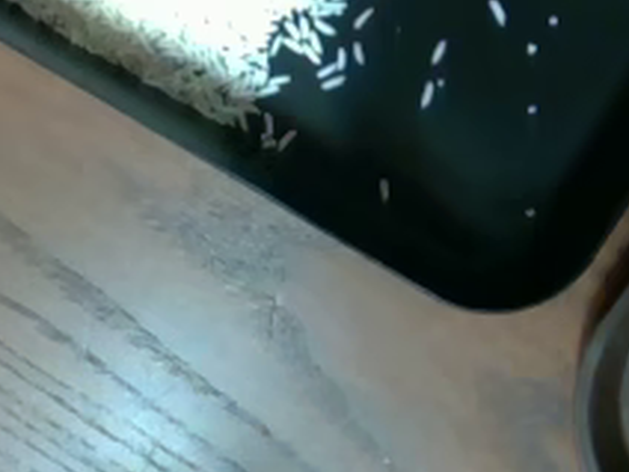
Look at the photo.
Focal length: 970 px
**Guess how far pixel (606, 268) is from the lens. I need it in cm. No need to be exact. Just the number.**
27

**How far away does pixel (327, 224) sit from the point where this was shot? I need it in cm. No need to be exact. Just the number.**
26

**Work out how far pixel (301, 81) is from the camera's viewpoint. I need it in cm. No need to be exact. Just the number.**
27

**How much distance separates the camera from pixel (440, 428)? I need it in cm. No need to be exact. Just the number.**
27

**I want to know how far pixel (120, 378) is from the camera. I need it in cm. No need to be exact. Just the number.**
28

**In this picture, how far from the camera is pixel (313, 310)? I need it in cm. No need to be exact. Just the number.**
27

**what depth is pixel (455, 241) at
I need it in cm. No need to be exact. Just the number.**
27

